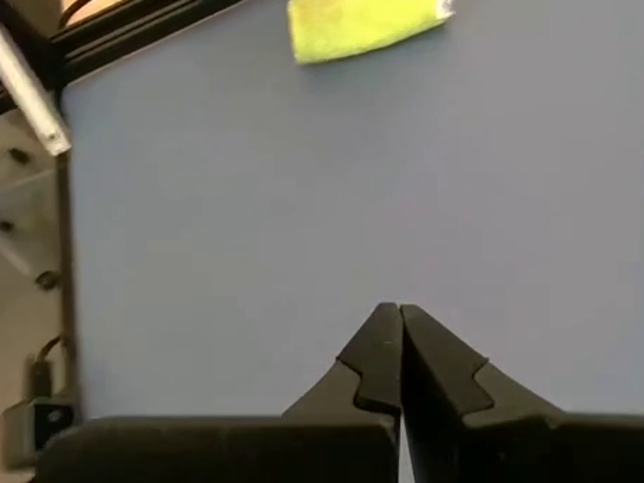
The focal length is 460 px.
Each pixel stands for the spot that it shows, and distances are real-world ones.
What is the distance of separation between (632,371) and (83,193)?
566mm

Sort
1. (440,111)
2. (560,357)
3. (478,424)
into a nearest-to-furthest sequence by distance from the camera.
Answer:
(478,424) < (560,357) < (440,111)

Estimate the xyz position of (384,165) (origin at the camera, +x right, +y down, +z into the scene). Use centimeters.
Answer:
(6.1, -7.3, 43.4)

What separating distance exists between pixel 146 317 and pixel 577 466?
1.471 feet

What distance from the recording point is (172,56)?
601 millimetres

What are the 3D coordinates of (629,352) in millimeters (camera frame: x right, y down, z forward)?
(219, 79, 306)

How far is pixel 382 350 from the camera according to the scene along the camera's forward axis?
0.253ft

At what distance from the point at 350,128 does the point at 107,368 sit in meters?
0.328

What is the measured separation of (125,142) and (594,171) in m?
0.506

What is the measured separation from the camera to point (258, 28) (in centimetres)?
57.7

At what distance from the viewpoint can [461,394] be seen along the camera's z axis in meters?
0.063

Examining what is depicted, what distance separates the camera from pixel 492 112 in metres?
0.424

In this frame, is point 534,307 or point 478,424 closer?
point 478,424

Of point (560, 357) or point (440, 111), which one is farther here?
point (440, 111)

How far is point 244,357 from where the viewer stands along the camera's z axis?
0.391m

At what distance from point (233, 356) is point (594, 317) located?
0.953 feet

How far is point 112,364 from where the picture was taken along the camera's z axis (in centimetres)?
42.6

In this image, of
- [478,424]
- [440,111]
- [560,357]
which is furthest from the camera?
[440,111]

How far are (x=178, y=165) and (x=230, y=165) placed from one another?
65 millimetres

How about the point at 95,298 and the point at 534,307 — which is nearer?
the point at 534,307

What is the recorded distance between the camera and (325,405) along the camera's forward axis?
0.197ft

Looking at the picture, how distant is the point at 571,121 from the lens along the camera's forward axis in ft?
1.298

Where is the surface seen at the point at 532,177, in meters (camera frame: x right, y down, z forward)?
(0.184, -0.056, 0.384)
